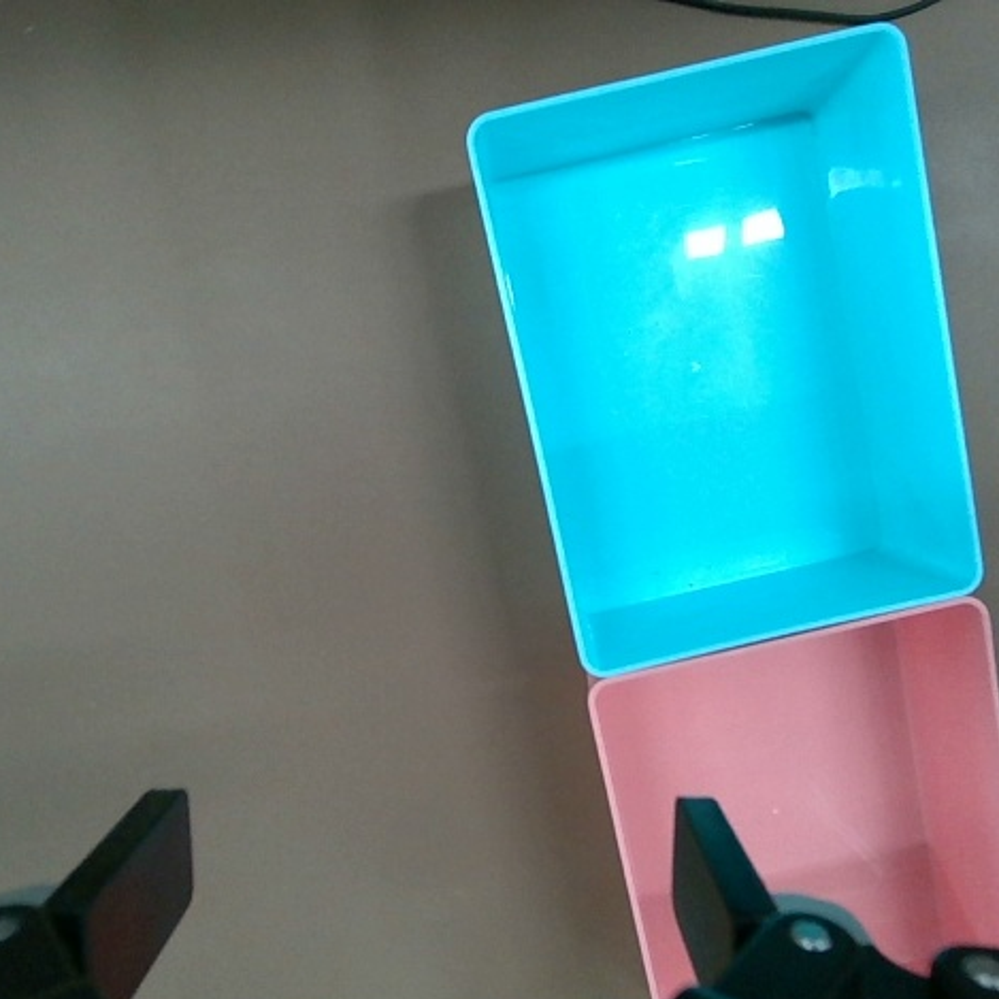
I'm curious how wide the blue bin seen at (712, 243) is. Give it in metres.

Around 0.255 metres, I'd say.

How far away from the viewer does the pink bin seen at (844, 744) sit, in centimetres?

Around 59.7 centimetres.

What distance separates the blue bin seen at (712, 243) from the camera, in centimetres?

The camera is 54.9 centimetres from the blue bin seen at (712, 243).

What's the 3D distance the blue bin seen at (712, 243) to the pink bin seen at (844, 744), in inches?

Looks like 14.5 inches.

